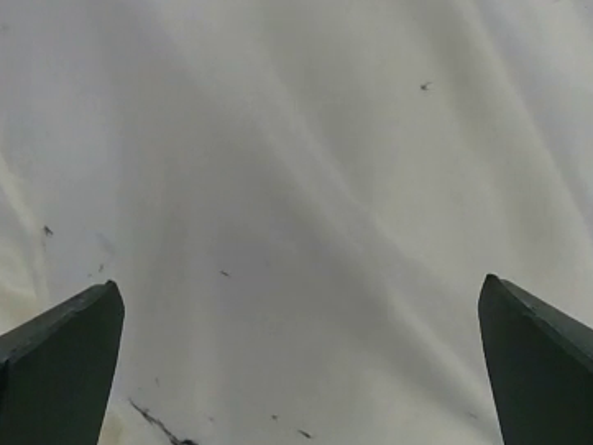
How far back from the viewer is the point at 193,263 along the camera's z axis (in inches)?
11.34

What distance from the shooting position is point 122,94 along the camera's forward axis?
0.933 feet

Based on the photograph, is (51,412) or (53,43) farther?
(53,43)

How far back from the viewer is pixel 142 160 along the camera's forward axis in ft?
0.937

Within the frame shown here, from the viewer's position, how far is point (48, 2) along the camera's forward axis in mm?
280

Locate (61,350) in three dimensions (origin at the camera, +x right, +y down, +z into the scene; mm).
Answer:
(-41, 22, 113)

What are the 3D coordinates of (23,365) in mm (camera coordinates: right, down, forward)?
(-42, 22, 99)

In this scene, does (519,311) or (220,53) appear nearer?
(519,311)

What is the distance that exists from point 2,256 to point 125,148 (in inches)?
2.75

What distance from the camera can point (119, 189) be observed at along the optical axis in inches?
11.18

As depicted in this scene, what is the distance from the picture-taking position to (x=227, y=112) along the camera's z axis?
0.290 m

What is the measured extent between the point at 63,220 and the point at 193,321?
71 mm

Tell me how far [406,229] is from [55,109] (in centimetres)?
15.9

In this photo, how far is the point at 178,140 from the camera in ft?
0.944

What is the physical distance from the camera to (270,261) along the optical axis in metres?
0.285

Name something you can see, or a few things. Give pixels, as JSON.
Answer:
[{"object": "fabric", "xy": [312, 119]}]

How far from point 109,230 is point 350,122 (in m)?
0.115

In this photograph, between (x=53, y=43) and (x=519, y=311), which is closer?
(x=519, y=311)
